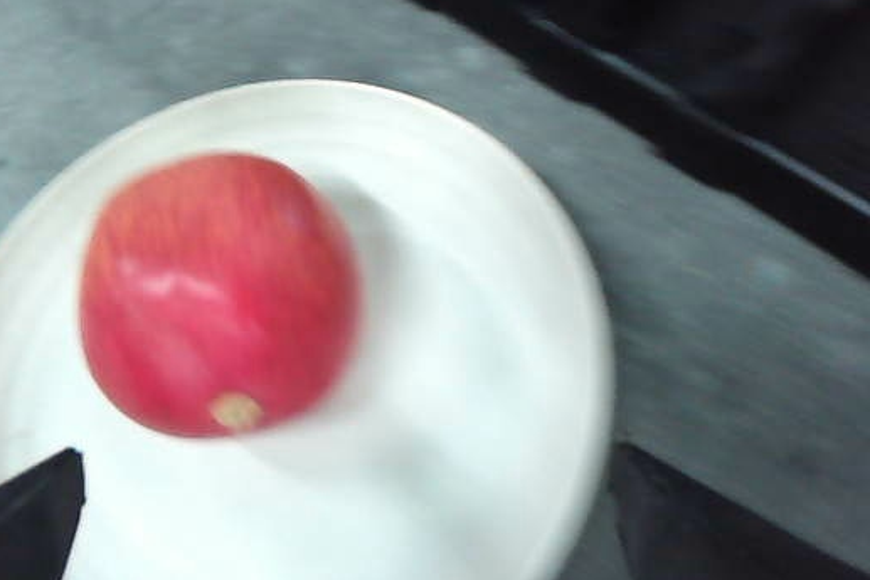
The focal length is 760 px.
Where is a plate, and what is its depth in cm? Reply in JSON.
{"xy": [355, 547], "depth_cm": 21.1}
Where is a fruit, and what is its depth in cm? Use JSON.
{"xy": [221, 295], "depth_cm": 17.9}
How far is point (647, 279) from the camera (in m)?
0.23
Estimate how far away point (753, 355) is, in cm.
21.0
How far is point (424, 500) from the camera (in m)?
0.21
